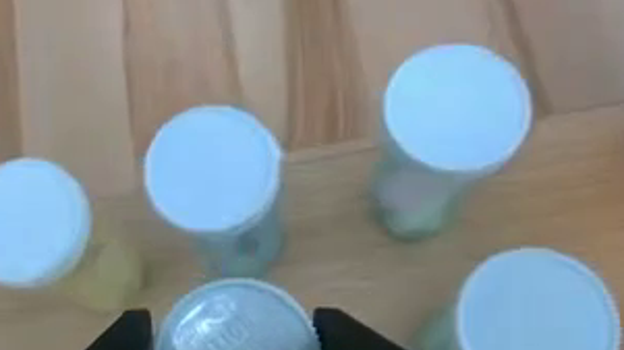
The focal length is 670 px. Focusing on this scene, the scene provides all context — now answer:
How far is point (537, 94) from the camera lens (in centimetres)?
25.1

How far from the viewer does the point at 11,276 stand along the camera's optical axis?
0.402ft

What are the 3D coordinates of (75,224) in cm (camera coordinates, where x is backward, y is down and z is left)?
(-12.7, 1.0, 4.6)

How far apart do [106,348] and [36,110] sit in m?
0.191

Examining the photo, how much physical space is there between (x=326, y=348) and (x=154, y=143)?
2.26 inches

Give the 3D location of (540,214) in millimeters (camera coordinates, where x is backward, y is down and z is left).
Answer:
(-190, 11, -58)

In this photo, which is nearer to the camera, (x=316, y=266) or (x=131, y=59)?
(x=316, y=266)

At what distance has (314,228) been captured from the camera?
189 mm

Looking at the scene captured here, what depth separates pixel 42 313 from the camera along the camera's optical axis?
181mm

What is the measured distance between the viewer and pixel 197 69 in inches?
10.07

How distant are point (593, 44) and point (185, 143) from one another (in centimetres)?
17.7

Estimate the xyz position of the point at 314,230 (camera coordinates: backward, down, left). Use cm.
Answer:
(-18.9, 1.5, 0.0)

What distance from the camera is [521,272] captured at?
0.123 meters

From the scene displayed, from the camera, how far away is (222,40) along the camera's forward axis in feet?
0.852

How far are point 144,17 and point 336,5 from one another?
0.074 metres

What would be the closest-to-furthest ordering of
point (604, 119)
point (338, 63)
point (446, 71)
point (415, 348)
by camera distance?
1. point (446, 71)
2. point (415, 348)
3. point (604, 119)
4. point (338, 63)

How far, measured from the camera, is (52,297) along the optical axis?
18.2 cm

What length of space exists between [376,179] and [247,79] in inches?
3.88

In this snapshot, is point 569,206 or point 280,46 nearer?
point 569,206

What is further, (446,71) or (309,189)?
(309,189)

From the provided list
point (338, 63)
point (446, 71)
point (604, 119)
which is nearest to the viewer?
point (446, 71)

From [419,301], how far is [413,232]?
1.8 cm

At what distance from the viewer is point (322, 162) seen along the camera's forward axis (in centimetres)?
19.5
